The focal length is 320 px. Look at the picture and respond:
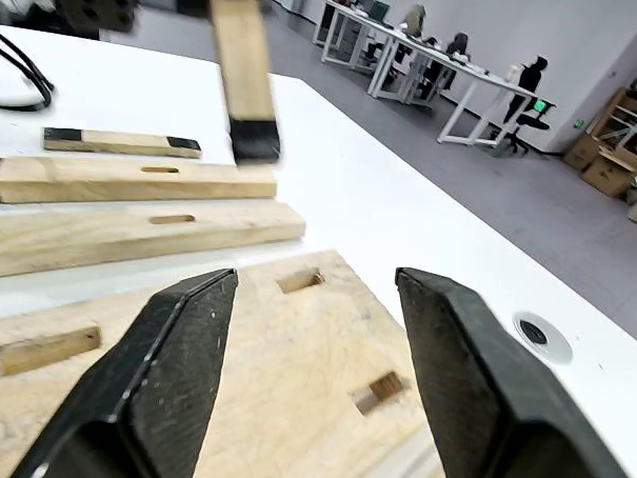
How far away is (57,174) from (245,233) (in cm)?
14.0

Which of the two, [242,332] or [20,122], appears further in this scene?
[20,122]

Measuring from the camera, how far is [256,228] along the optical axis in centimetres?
26.9

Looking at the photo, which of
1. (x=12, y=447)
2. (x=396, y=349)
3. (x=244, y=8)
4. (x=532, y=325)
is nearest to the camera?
(x=12, y=447)

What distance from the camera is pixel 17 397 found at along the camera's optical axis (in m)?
0.127

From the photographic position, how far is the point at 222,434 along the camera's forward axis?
0.138m

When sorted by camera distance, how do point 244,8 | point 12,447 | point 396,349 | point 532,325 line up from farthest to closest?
point 532,325
point 396,349
point 244,8
point 12,447

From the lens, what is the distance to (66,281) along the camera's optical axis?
199mm

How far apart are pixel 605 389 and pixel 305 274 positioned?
0.285m

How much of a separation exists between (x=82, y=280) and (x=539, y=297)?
16.74 inches

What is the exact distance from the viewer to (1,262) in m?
0.181

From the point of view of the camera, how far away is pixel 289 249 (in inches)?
11.47

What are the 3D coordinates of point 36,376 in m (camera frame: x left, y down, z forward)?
(0.124, 0.060, 0.137)

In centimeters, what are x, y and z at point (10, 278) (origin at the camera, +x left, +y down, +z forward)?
(18.4, 2.4, 18.9)

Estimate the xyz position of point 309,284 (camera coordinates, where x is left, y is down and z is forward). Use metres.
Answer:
(0.007, 0.034, 0.234)

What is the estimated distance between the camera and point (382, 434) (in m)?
0.157

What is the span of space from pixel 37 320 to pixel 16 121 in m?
0.271

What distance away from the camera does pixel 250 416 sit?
14.7cm

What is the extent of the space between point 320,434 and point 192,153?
30.5 centimetres

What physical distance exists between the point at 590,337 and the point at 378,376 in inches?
11.15

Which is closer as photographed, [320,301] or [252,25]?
[252,25]

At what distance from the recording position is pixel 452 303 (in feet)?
0.225

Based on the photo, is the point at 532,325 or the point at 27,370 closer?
the point at 27,370
